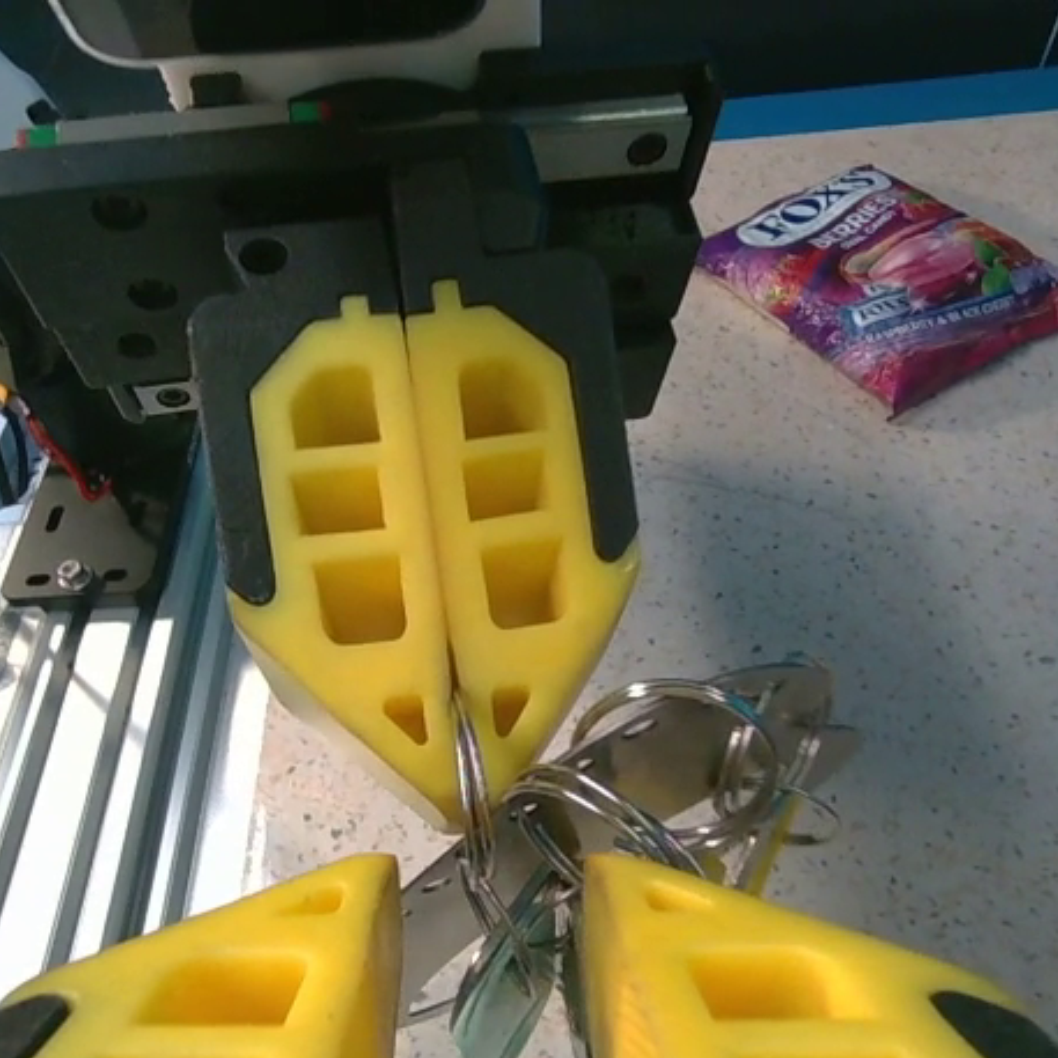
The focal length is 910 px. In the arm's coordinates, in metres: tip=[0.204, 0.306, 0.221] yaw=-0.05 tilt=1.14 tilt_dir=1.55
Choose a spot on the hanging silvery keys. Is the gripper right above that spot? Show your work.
Hanging silvery keys: pixel (515, 985)
Spot straight below the gripper: (506, 977)
Offset right in the image ≈ 0.001 m
Offset up in the image ≈ 0.000 m
Image right, in the arm's axes = (cos(yaw), sin(yaw)) = (cos(-0.05), sin(-0.05)) = (0.999, -0.050)
Image up, in the arm's axes = (-sin(yaw), cos(yaw)) = (0.050, 0.999)
Move = offset right * image right + offset up * image up = 0.001 * (0.999, -0.050) + 0.000 * (0.050, 0.999) = (0.001, 0.000) m
New position = tip + move = (0.204, 0.306) + (0.001, 0.000) = (0.205, 0.306) m
Distance to move = sqrt(0.001^2 + 0.000^2) = 0.001 m
Lined up (within 0.02 m)? 0.001 < 0.02, so yes
